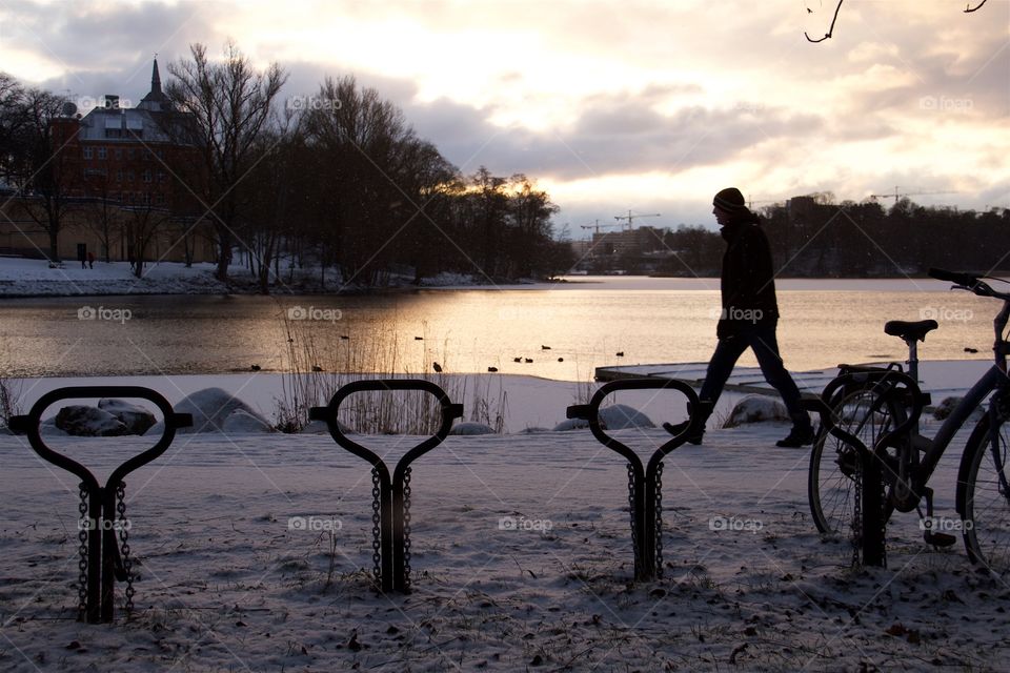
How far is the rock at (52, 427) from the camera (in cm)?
918.8
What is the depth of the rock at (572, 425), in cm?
971.1
